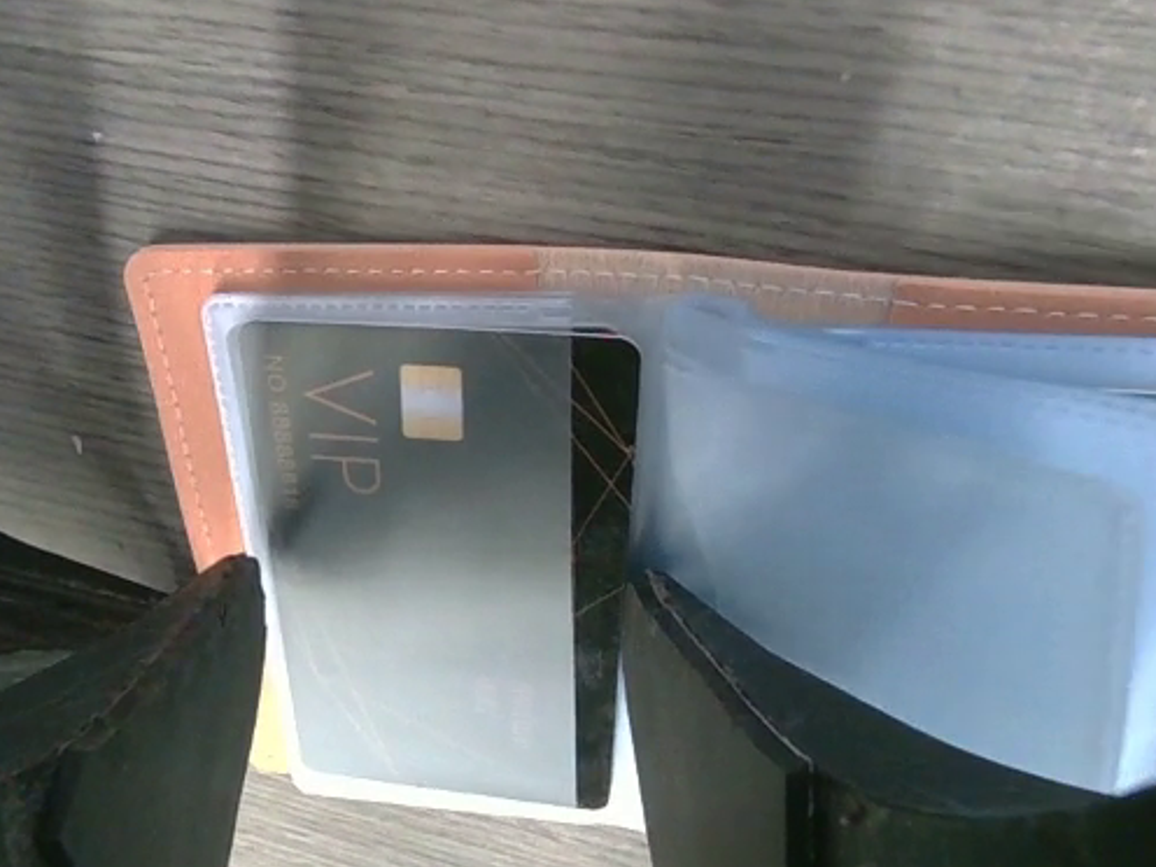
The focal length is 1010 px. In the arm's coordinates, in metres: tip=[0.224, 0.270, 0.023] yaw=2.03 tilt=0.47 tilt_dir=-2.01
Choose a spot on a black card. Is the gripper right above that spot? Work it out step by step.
Black card: at (436, 436)
Where the gripper would land: (442, 585)
Offset right in the picture ≈ -0.001 m
Offset up in the picture ≈ 0.024 m
Picture right, in the arm's axes = (cos(yaw), sin(yaw)) = (cos(2.03), sin(2.03)) = (-0.443, 0.896)
Picture up, in the arm's axes = (-sin(yaw), cos(yaw)) = (-0.896, -0.443)
Move = offset right × picture right + offset up × picture up = -0.001 × (-0.443, 0.896) + 0.024 × (-0.896, -0.443) = (-0.021, -0.012) m
Goal = tip + move = (0.224, 0.270) + (-0.021, -0.012) = (0.203, 0.258) m
Length of the move = √((-0.021)² + (-0.012)²) = 0.024 m
Lined up (within 0.02 m)? 0.024 ≥ 0.02, so no
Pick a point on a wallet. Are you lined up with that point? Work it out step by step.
Wallet: at (966, 378)
Where the gripper would land: (442, 585)
Offset right in the picture ≈ 0.062 m
Offset up in the picture ≈ 0.041 m
Picture right, in the arm's axes = (cos(yaw), sin(yaw)) = (cos(2.03), sin(2.03)) = (-0.443, 0.896)
Picture up, in the arm's axes = (-sin(yaw), cos(yaw)) = (-0.896, -0.443)
Move = offset right × picture right + offset up × picture up = 0.062 × (-0.443, 0.896) + 0.041 × (-0.896, -0.443) = (-0.064, 0.037) m
Goal = tip + move = (0.224, 0.270) + (-0.064, 0.037) = (0.160, 0.307) m
Length of the move = √((-0.064)² + 0.037²) = 0.074 m
Lined up (within 0.02 m)? 0.074 ≥ 0.02, so no
